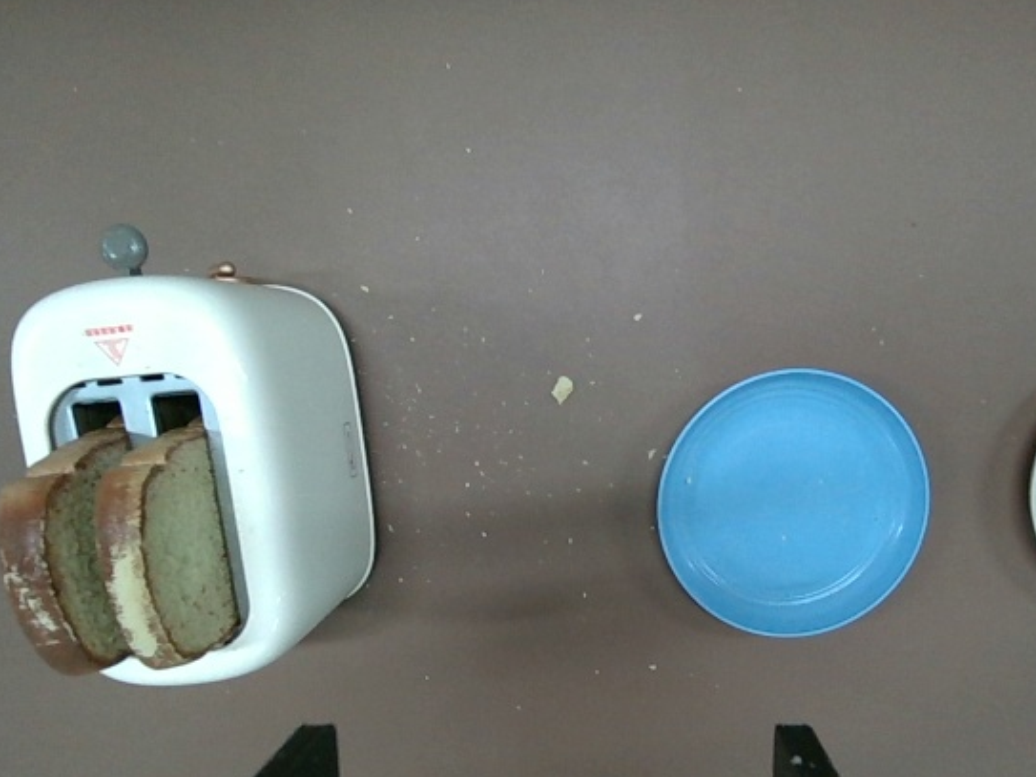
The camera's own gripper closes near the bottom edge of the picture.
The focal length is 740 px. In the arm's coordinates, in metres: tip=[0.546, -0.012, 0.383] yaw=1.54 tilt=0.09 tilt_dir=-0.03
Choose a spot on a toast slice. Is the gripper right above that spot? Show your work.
Toast slice: pixel (46, 508)
Going straight down, the gripper lands at: (590, 449)
Gap right in the picture ≈ -0.235 m
Gap up in the picture ≈ 0.017 m, after correcting for the viewing angle (in raw pixels, the point is below the landing spot)
Picture right, in the arm's axes = (cos(yaw), sin(yaw)) = (cos(1.54), sin(1.54)) = (0.031, 1.000)
Picture up, in the arm's axes = (-sin(yaw), cos(yaw)) = (-1.000, 0.031)
Move = gap right × picture right + gap up × picture up = -0.235 × (0.031, 1.000) + 0.017 × (-1.000, 0.031) = (-0.024, -0.234) m
Target = tip + move = (0.546, -0.012) + (-0.024, -0.234) = (0.522, -0.246) m
Distance to move = √((-0.024)² + (-0.234)²) = 0.235 m
Lined up (within 0.02 m)? 0.235 ≥ 0.02, so no
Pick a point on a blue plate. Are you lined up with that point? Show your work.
Blue plate: pixel (796, 482)
Going straight down, the gripper lands at: (590, 449)
Gap right in the picture ≈ 0.153 m
Gap up in the picture ≈ -0.027 m
Picture right, in the arm's axes = (cos(yaw), sin(yaw)) = (cos(1.54), sin(1.54)) = (0.031, 1.000)
Picture up, in the arm's axes = (-sin(yaw), cos(yaw)) = (-1.000, 0.031)
Move = gap right × picture right + gap up × picture up = 0.153 × (0.031, 1.000) + (-0.027) × (-1.000, 0.031) = (0.032, 0.152) m
Target = tip + move = (0.546, -0.012) + (0.032, 0.152) = (0.578, 0.140) m
Distance to move = √(0.032² + 0.152²) = 0.155 m
Lined up (within 0.02 m)? 0.155 ≥ 0.02, so no
